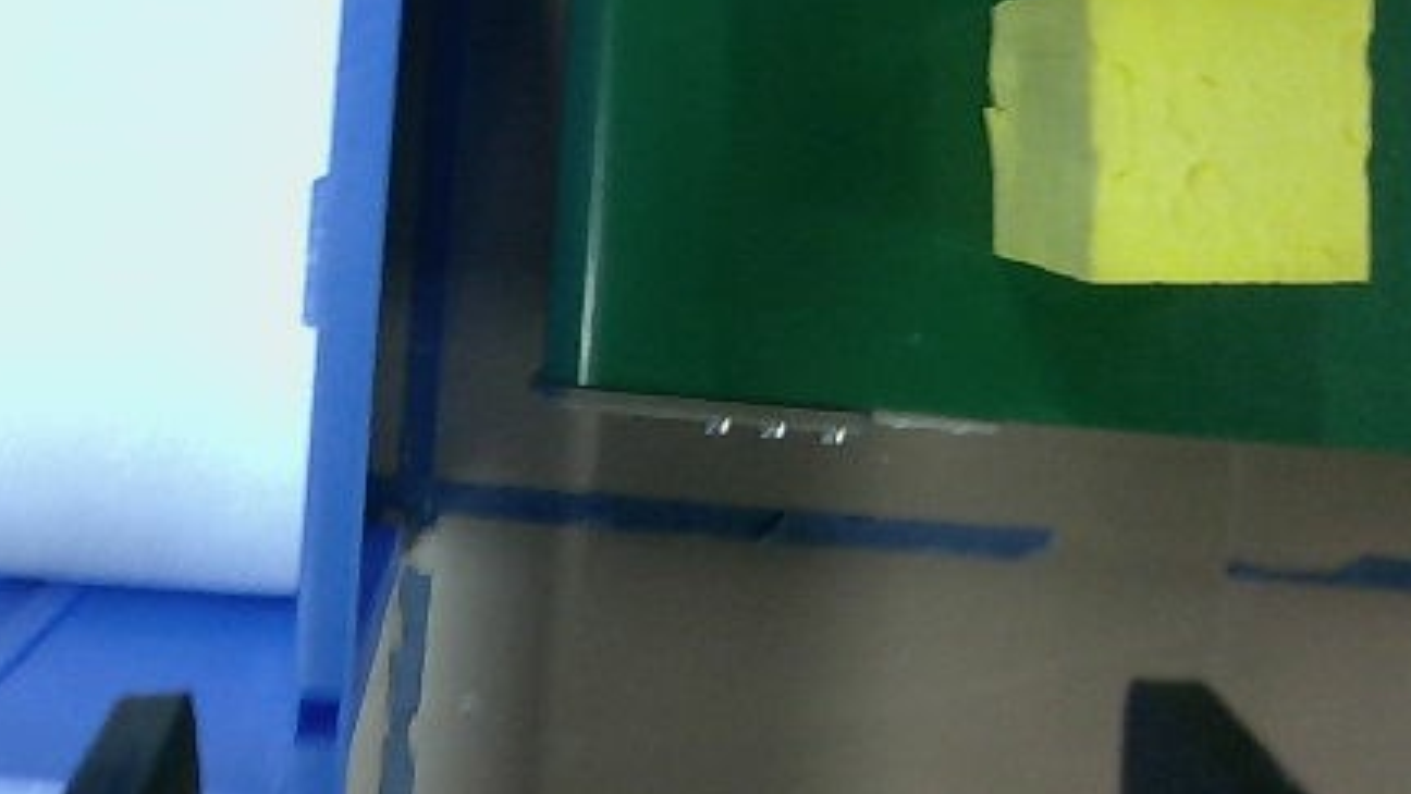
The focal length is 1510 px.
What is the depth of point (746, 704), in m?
0.44
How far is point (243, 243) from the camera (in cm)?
40.6
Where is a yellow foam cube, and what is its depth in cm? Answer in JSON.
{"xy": [1183, 129], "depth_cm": 30.9}
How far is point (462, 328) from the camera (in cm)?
43.8
